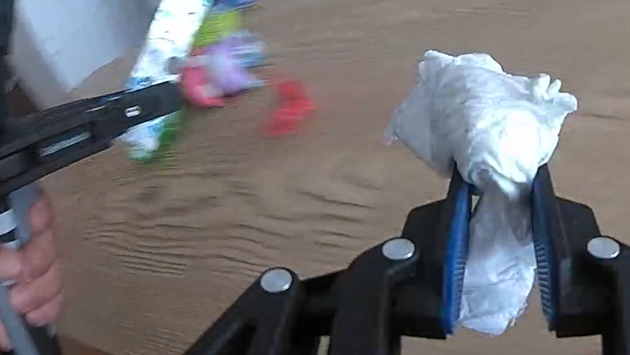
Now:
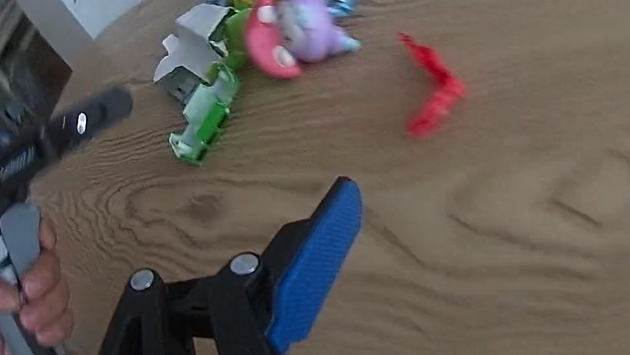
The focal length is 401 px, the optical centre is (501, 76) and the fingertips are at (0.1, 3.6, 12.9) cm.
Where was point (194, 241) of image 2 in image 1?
[144, 216]
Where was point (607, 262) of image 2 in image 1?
[379, 211]
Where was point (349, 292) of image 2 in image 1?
[221, 235]
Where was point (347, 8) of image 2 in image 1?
[260, 59]
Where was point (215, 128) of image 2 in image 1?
[166, 141]
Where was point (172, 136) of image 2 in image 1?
[133, 148]
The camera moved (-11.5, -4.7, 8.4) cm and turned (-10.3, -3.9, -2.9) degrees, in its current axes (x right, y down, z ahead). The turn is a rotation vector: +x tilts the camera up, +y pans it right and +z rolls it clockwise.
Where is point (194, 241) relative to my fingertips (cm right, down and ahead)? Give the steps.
Match in image 1: (144, 216)
Lens distortion: too large to triangulate
Depth ≈ 20.0 cm
Right of the camera ≈ -21.4 cm
Down from the camera ≈ 11.5 cm
Offset = (right, down, depth) − fingertips = (-21.4, 11.5, 20.0) − (0.1, 3.6, 12.9) = (-21.5, 7.9, 7.1) cm
Between the fingers? no
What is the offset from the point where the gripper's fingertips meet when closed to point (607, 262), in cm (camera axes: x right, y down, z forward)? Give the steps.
Match in image 1: (379, 211)
Lens distortion: too large to triangulate
Depth ≈ 16.5 cm
Right of the camera ≈ 4.9 cm
Down from the camera ≈ 8.5 cm
Offset = (right, down, depth) − fingertips = (4.9, 8.5, 16.5) − (0.1, 3.6, 12.9) = (4.8, 4.9, 3.6) cm
Between the fingers? no
